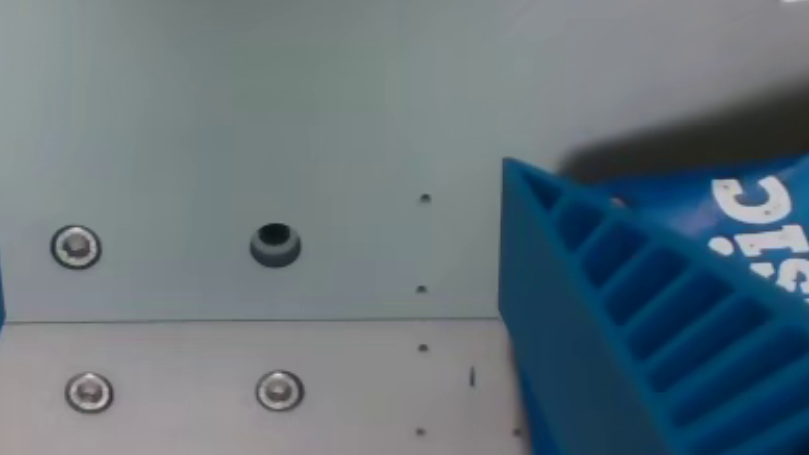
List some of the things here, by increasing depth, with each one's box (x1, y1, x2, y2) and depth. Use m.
- metal screw: [50, 225, 102, 269]; 0.436 m
- metal screw: [65, 372, 115, 413]; 0.456 m
- metal screw: [256, 369, 304, 411]; 0.456 m

